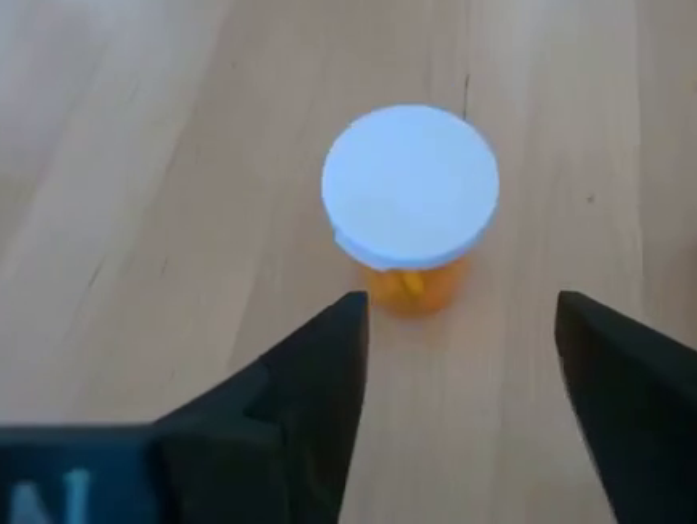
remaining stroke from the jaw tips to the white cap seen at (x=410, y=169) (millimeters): 36
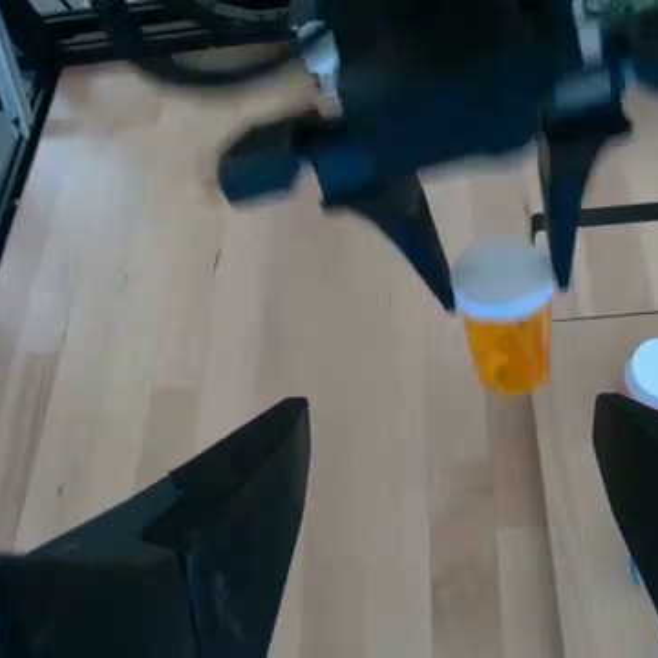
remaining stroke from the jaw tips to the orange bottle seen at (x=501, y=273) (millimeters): 148
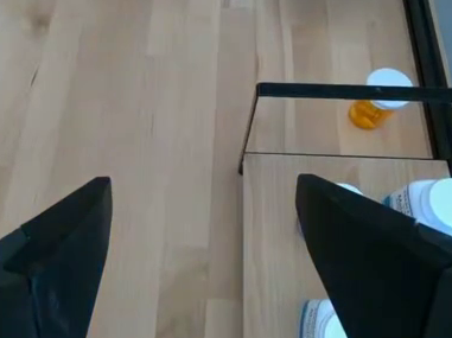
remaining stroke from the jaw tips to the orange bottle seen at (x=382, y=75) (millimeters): 295
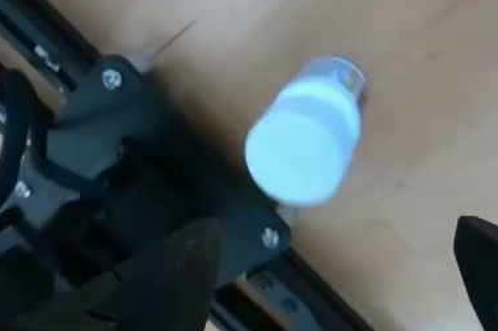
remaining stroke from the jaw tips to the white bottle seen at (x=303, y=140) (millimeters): 33
